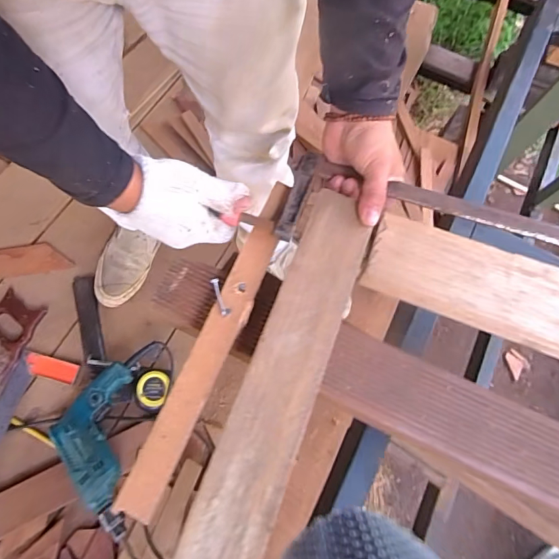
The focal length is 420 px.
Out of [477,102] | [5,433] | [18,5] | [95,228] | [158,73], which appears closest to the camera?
[18,5]

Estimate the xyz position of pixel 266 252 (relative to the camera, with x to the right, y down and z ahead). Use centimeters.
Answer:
(-1.5, -3.0, 42.4)

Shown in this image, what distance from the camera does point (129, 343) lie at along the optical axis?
2.808 ft

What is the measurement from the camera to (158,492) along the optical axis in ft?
1.13

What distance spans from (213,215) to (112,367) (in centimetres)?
48.8

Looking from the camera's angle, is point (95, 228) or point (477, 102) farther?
point (477, 102)

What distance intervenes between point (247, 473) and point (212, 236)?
20.8 cm

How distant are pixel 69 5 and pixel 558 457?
2.039 ft

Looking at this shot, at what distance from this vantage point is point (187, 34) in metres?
0.45

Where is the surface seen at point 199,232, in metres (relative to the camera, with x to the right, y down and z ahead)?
(-0.081, -0.048, 0.403)

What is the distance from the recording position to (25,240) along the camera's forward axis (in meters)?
0.90

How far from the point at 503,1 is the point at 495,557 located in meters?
1.72

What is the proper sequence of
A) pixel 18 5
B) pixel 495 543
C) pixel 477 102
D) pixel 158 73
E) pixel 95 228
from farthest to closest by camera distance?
pixel 495 543 → pixel 477 102 → pixel 158 73 → pixel 95 228 → pixel 18 5

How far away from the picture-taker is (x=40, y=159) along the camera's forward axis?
0.32 m

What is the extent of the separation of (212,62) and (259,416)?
390mm

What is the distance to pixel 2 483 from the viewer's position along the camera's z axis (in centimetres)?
73.1

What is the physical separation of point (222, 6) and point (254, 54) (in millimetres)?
67

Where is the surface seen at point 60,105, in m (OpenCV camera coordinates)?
(-0.184, -0.146, 0.312)

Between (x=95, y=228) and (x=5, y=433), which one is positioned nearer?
(x=5, y=433)

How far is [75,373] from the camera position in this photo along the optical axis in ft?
2.67

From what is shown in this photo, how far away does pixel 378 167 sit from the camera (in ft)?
1.37

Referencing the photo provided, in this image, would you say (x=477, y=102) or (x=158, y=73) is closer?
(x=158, y=73)

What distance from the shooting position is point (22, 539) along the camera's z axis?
713 millimetres
